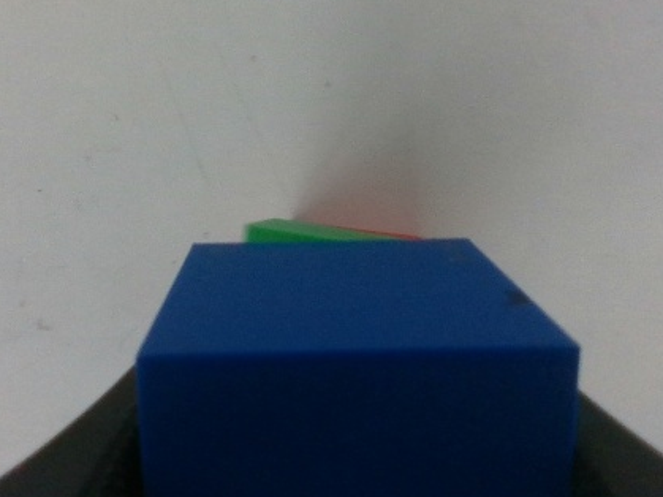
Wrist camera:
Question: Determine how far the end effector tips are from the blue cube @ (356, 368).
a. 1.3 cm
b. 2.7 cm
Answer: b.

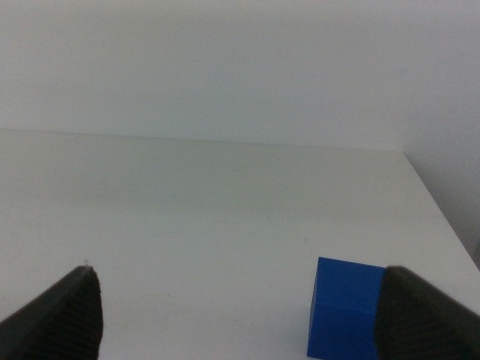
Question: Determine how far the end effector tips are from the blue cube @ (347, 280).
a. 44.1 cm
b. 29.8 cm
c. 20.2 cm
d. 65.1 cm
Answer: c.

